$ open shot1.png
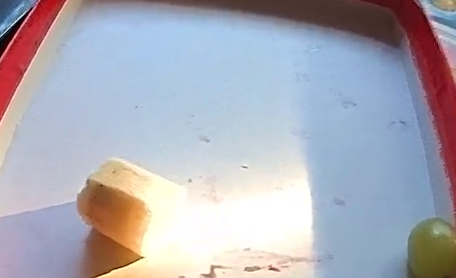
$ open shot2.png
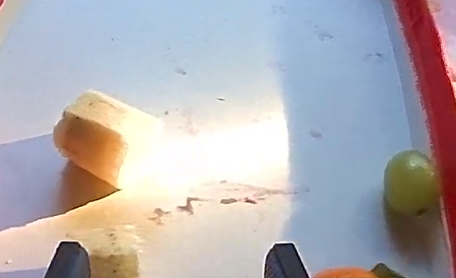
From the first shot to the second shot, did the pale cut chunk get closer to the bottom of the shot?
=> no
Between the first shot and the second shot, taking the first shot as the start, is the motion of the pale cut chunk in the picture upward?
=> yes
